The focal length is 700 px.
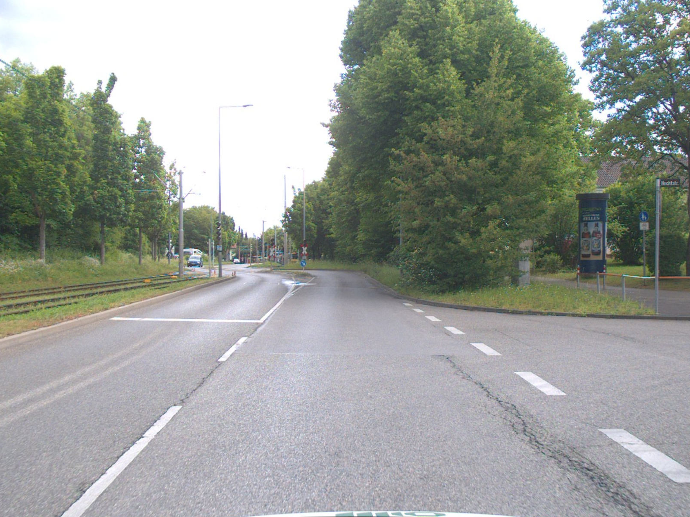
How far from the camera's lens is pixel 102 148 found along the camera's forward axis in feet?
158

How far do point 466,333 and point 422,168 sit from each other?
710 inches

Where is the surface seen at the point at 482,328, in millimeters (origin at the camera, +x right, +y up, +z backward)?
(2946, -1439, -14843)

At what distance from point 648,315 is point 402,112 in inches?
631

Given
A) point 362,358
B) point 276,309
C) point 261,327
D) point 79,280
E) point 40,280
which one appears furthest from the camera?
point 79,280

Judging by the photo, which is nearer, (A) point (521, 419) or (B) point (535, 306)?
(A) point (521, 419)

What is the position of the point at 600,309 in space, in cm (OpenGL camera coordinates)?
(705, -134, -1913)

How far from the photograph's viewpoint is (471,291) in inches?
989

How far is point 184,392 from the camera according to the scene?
7.95m

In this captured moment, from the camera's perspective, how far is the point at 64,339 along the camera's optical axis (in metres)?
12.8

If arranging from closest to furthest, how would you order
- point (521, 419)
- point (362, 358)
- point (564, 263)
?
point (521, 419) → point (362, 358) → point (564, 263)

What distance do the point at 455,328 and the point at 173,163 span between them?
58.5m

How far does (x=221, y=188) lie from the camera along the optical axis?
144ft

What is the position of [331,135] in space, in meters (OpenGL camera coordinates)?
(-0.58, 5.32, -31.59)

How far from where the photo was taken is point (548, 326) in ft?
51.5

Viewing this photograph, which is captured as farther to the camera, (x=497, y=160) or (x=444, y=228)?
(x=497, y=160)

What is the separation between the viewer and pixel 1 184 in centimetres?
4110

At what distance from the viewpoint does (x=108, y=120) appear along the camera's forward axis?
48101 mm

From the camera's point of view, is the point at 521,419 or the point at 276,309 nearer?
the point at 521,419

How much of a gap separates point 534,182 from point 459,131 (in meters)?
3.51

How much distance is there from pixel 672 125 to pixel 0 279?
93.9 ft

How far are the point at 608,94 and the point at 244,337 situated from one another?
19711mm

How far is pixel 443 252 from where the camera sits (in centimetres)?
2549
